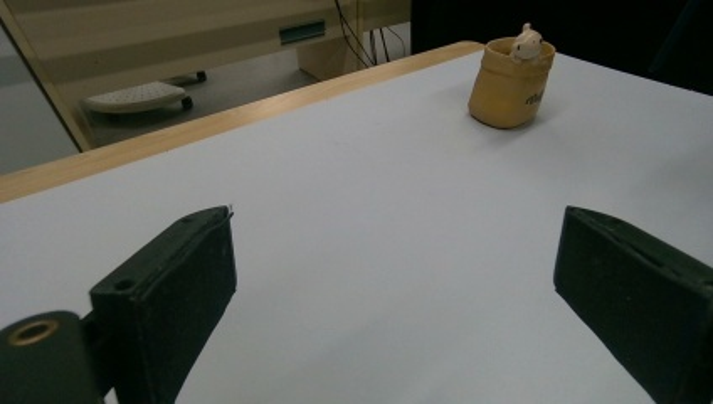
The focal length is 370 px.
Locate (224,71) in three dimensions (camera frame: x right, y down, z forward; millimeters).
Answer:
(-763, -756, 2118)

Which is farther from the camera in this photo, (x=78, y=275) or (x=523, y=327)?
(x=78, y=275)

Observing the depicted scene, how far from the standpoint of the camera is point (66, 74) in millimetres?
1108

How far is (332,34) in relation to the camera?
158.4 centimetres

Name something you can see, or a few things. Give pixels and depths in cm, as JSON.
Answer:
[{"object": "cup", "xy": [512, 83], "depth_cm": 37.5}]

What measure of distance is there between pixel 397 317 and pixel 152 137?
381 millimetres

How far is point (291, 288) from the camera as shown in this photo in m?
0.248

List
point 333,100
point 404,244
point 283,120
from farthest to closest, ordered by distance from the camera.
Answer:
point 333,100
point 283,120
point 404,244

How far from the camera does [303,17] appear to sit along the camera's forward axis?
57.74 inches

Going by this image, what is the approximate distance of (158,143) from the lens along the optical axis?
432 millimetres

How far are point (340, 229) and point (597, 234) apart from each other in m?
0.220

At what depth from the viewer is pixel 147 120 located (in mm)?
1702

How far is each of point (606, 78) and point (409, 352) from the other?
20.47 inches

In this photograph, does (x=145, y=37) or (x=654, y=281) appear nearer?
(x=654, y=281)

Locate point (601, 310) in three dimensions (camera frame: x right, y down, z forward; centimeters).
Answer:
(5.6, 2.5, 8.2)

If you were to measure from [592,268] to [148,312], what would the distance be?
0.305 ft

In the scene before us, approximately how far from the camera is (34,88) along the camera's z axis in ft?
3.495

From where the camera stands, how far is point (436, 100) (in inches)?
18.37
